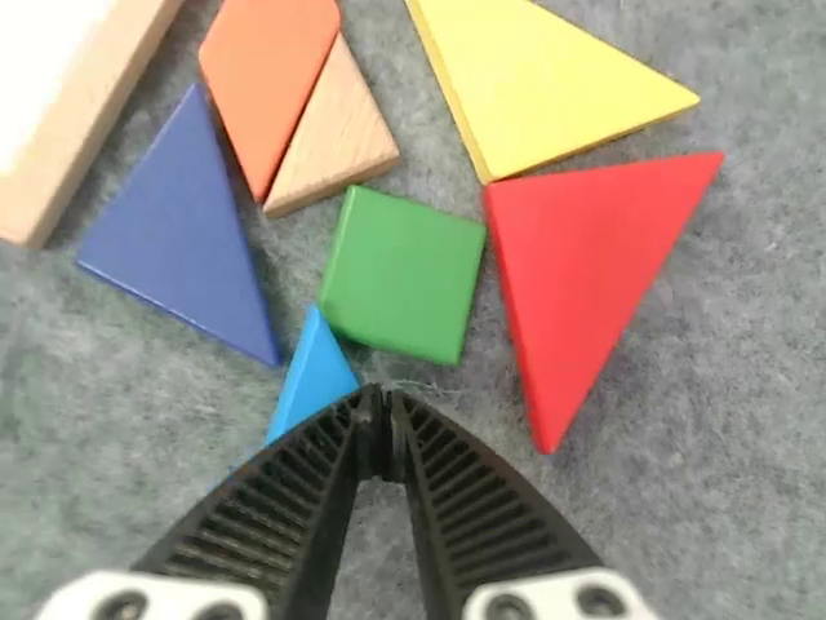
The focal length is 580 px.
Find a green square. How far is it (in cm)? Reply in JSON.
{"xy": [403, 268], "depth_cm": 13.4}
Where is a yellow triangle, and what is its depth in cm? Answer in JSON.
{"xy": [537, 91], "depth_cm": 14.8}
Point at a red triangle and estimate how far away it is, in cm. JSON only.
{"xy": [584, 239], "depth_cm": 14.2}
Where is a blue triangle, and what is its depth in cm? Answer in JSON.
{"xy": [168, 242], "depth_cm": 12.2}
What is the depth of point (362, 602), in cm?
13.0
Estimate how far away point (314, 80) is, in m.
0.134
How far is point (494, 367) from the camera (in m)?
0.144
